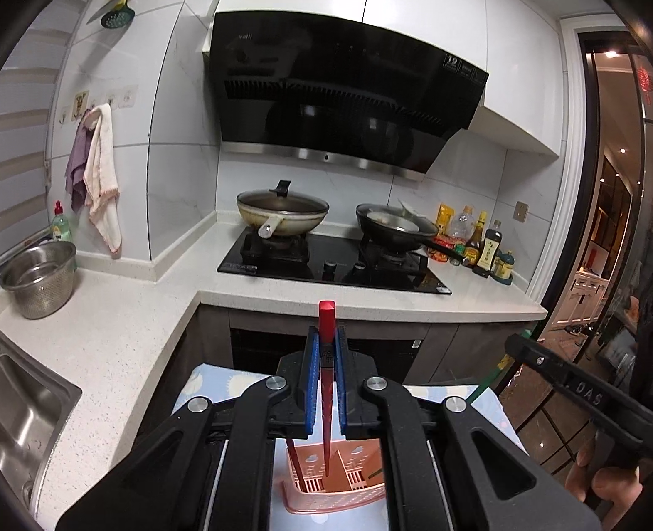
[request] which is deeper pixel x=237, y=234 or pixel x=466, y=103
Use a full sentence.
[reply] Of pixel x=237, y=234 and pixel x=466, y=103, the more distant from the viewpoint is pixel x=237, y=234.
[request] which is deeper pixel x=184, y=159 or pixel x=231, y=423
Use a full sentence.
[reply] Of pixel x=184, y=159 and pixel x=231, y=423, the more distant from the viewpoint is pixel x=184, y=159.
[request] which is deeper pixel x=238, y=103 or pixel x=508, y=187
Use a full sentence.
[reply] Of pixel x=238, y=103 and pixel x=508, y=187, the more distant from the viewpoint is pixel x=508, y=187.
